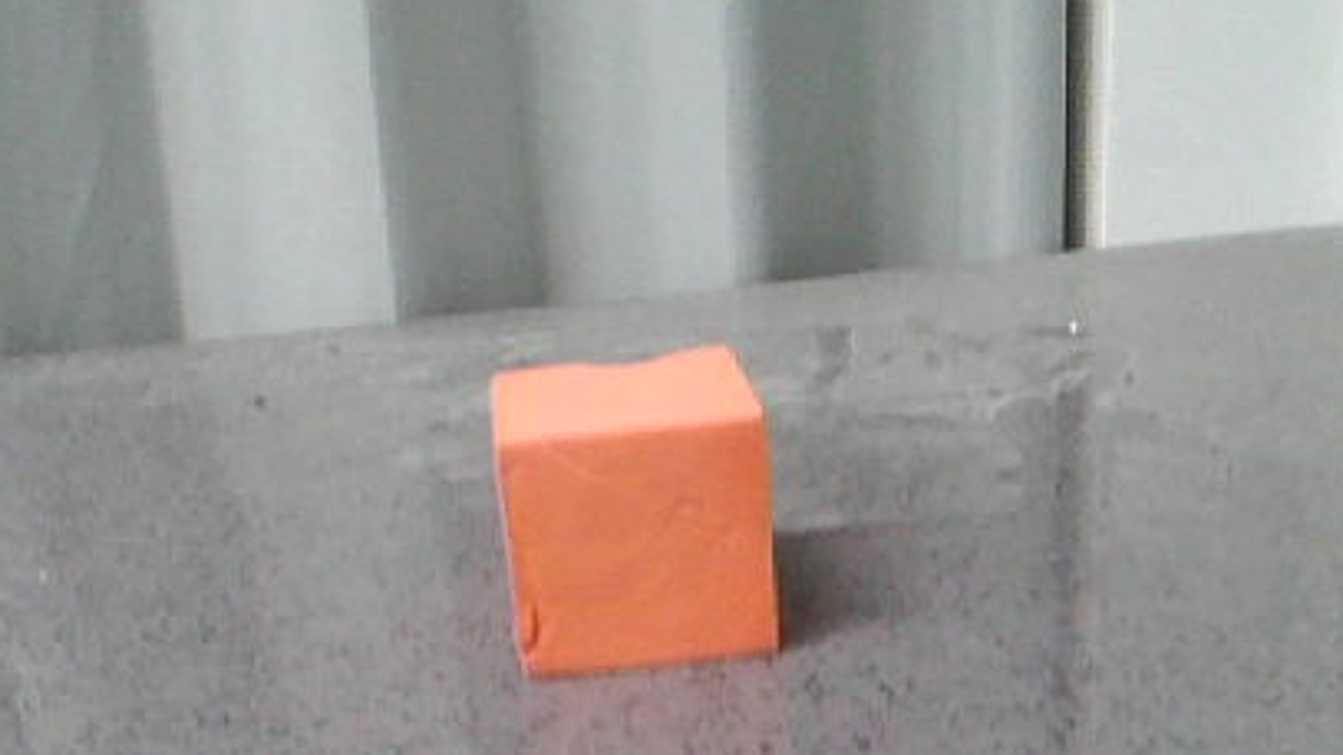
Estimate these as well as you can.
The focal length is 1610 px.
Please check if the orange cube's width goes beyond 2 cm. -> Yes.
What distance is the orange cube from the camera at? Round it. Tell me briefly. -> The depth is 36 cm.
